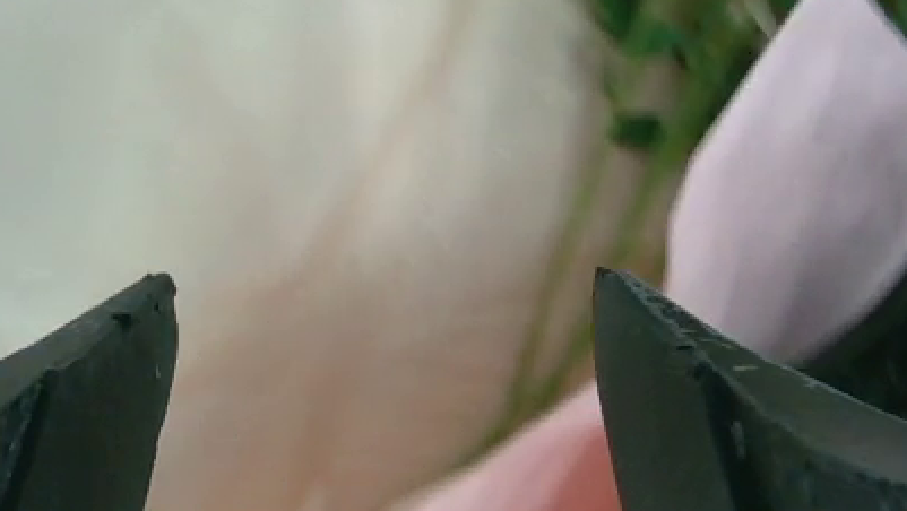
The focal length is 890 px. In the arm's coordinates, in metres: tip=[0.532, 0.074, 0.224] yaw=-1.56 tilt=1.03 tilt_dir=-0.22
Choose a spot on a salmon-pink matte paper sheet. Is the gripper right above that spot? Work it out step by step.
Salmon-pink matte paper sheet: pixel (838, 161)
Spot straight below the gripper: (193, 294)
Offset right in the picture ≈ 0.236 m
Offset up in the picture ≈ 0.051 m
Picture right, in the arm's axes = (cos(yaw), sin(yaw)) = (cos(-1.56), sin(-1.56)) = (0.011, -1.000)
Picture up, in the arm's axes = (-sin(yaw), cos(yaw)) = (1.000, 0.011)
Move = offset right × picture right + offset up × picture up = 0.236 × (0.011, -1.000) + 0.051 × (1.000, 0.011) = (0.054, -0.235) m
Target = tip + move = (0.532, 0.074) + (0.054, -0.235) = (0.586, -0.161) m
Length of the move = √(0.054² + (-0.235)²) = 0.241 m
Lined up (within 0.02 m)? 0.241 ≥ 0.02, so no
